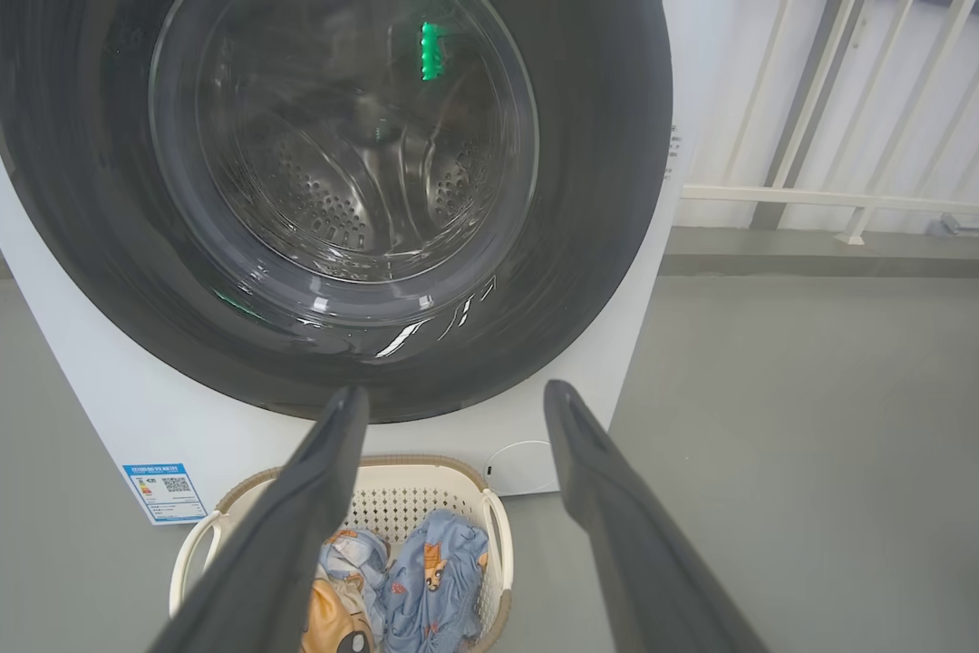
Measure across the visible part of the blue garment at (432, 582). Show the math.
Physical size ≈ 8.1 cm
Opposite edges: (388, 578), (478, 588)
Size in pixels = √((478 - 388)² + (588 - 578)²) = 91 px
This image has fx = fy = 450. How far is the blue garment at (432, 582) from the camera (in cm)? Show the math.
Depth = focal length × physical size / size in pixels = 450 × 8.1 / 91 = 40.1 cm
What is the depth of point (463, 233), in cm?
38.6
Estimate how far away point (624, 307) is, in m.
0.398
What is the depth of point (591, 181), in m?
0.321
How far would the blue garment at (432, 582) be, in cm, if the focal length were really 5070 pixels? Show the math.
Depth = focal length × physical size / size in pixels = 5070 × 8.1 / 91 = 451.3 cm
